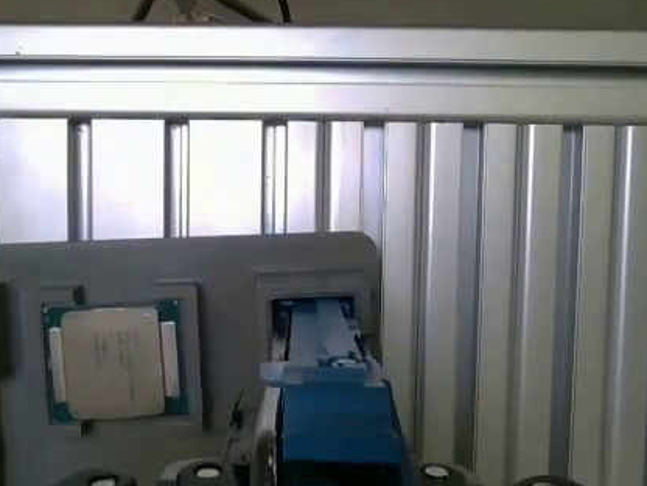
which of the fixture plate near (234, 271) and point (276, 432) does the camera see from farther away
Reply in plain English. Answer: The fixture plate near (234, 271) is the more distant one.
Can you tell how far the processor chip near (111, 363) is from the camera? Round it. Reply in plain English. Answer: Approximately 9in.
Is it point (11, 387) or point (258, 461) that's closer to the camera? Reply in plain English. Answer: Point (258, 461), it seems.
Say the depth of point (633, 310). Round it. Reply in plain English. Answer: The camera is 10in from point (633, 310).
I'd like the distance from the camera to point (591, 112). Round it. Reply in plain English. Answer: 10in, roughly.
